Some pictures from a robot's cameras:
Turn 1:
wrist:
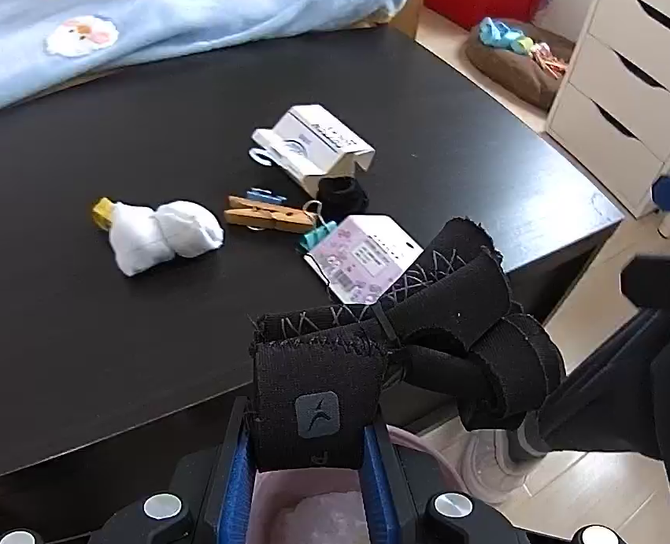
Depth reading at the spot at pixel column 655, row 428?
0.287 meters
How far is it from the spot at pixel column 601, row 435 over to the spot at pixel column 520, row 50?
1.272 meters
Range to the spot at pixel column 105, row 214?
0.299 meters
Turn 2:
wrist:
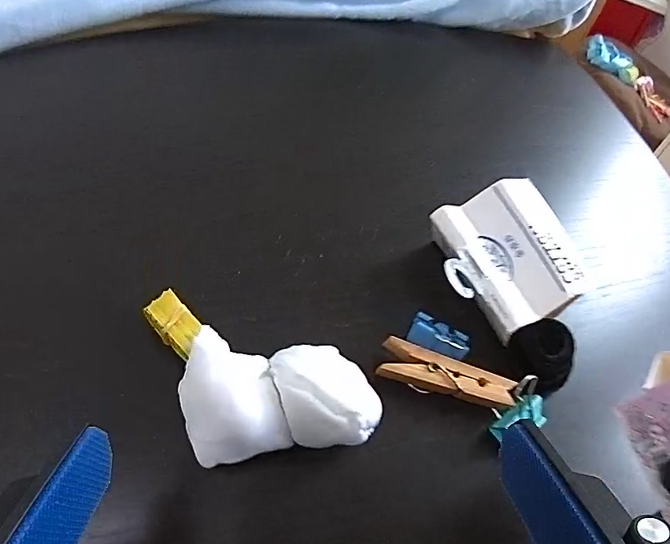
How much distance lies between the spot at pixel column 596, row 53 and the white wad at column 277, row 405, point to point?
1.389 meters
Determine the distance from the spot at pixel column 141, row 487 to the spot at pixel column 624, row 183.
0.366 meters
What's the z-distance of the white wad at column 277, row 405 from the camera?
0.149 meters
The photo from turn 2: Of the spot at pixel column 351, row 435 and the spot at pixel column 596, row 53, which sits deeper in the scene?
the spot at pixel column 596, row 53
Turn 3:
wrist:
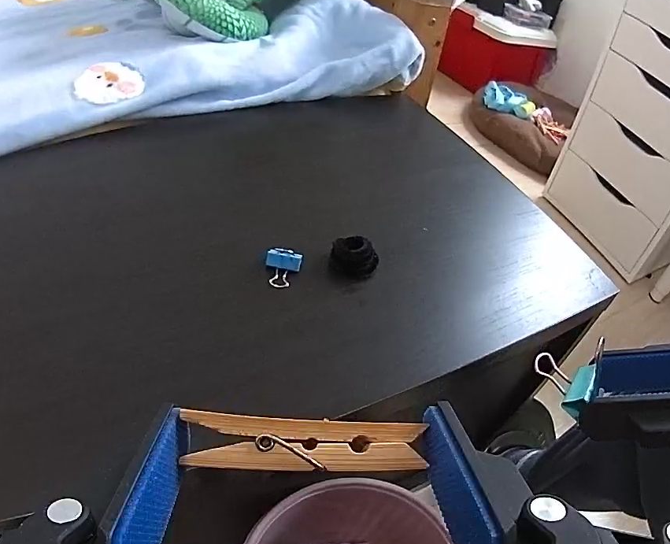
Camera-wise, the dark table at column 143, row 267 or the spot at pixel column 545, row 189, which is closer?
the dark table at column 143, row 267
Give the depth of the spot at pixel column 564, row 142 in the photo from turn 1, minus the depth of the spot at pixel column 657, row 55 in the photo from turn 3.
0.324 meters
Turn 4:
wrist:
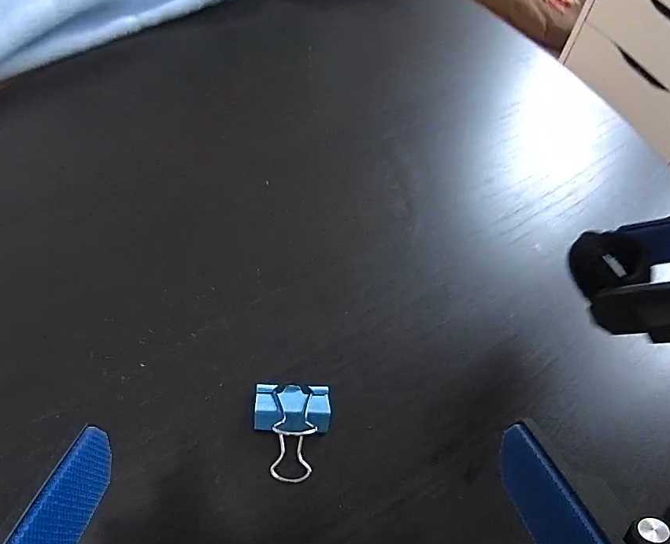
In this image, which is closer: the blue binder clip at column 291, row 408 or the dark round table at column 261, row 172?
the blue binder clip
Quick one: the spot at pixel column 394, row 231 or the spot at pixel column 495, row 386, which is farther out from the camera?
the spot at pixel column 394, row 231
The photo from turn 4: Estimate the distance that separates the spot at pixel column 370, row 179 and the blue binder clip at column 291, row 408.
0.116 meters
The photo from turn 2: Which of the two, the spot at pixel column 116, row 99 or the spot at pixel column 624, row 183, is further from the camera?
the spot at pixel column 624, row 183
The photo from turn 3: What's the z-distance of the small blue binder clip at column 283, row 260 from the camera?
0.361 meters
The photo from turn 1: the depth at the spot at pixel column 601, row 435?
0.374 meters
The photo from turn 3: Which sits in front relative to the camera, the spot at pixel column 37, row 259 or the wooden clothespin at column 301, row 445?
the wooden clothespin at column 301, row 445
